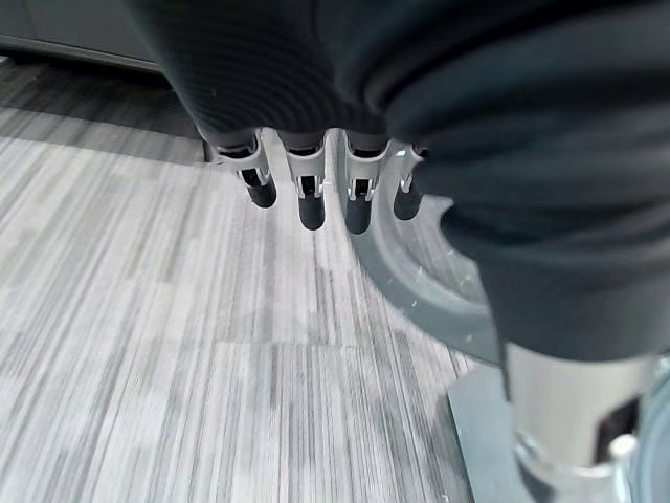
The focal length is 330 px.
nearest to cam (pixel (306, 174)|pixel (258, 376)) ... pixel (306, 174)
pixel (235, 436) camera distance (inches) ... 19.8
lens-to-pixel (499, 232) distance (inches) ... 2.1
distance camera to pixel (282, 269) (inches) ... 29.2
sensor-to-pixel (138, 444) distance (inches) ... 18.3
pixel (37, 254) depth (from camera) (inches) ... 23.7
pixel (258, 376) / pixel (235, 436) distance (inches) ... 3.9
